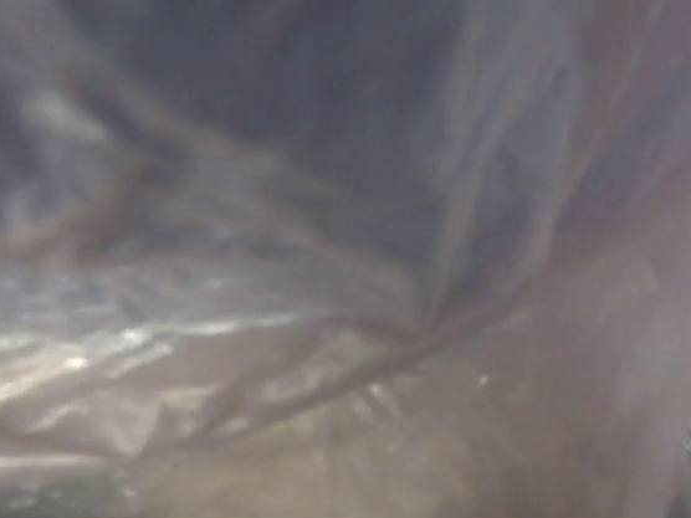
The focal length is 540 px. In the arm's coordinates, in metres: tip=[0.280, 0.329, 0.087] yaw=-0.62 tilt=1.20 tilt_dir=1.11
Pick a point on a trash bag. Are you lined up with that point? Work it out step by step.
Trash bag: pixel (250, 267)
Spot straight below the gripper: (337, 382)
Offset right in the image ≈ -0.033 m
Offset up in the image ≈ 0.044 m
Image right, in the arm's axes = (cos(yaw), sin(yaw)) = (cos(-0.62), sin(-0.62)) = (0.814, -0.581)
Image up, in the arm's axes = (-sin(yaw), cos(yaw)) = (0.581, 0.814)
Move = offset right × image right + offset up × image up = -0.033 × (0.814, -0.581) + 0.044 × (0.581, 0.814) = (-0.001, 0.055) m
Goal = tip + move = (0.280, 0.329) + (-0.001, 0.055) = (0.279, 0.384) m
Distance to move = √((-0.001)² + 0.055²) = 0.055 m
Lined up (within 0.02 m)? 0.055 ≥ 0.02, so no
